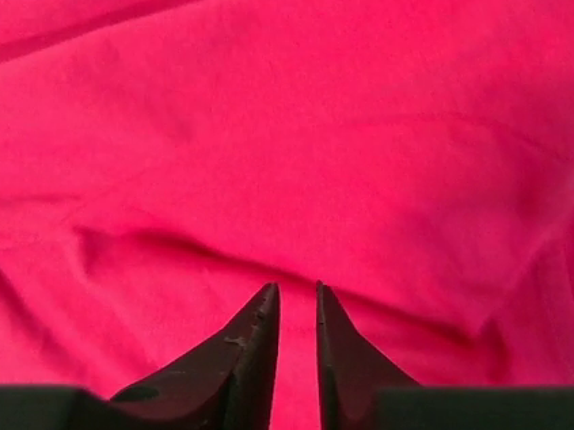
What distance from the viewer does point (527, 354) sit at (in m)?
0.179

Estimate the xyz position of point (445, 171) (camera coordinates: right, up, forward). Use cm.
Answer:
(5.0, 1.4, 16.6)

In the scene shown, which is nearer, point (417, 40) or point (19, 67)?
point (417, 40)

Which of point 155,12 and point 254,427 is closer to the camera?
point 254,427

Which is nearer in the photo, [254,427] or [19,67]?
[254,427]

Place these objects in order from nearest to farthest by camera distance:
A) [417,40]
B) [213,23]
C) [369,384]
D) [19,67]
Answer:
1. [369,384]
2. [417,40]
3. [213,23]
4. [19,67]

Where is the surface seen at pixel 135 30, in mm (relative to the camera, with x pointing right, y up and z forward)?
(-52, 63, 186)

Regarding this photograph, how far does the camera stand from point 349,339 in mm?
101

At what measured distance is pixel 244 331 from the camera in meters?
0.107

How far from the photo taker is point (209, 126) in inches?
7.50

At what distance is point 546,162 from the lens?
0.150 m

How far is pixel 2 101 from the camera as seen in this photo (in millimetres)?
215

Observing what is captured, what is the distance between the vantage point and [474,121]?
157 millimetres

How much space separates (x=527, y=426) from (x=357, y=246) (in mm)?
157

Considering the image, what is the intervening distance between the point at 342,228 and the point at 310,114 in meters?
0.041

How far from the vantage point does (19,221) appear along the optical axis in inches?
9.44

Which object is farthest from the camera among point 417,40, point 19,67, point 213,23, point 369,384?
point 19,67

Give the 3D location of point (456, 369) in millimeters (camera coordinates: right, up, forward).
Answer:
(61, -56, 187)

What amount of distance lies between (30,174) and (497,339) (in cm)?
19.8

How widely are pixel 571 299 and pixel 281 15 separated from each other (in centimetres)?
13.3

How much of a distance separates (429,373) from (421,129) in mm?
88

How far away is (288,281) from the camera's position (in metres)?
0.203

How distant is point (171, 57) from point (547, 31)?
0.118 metres
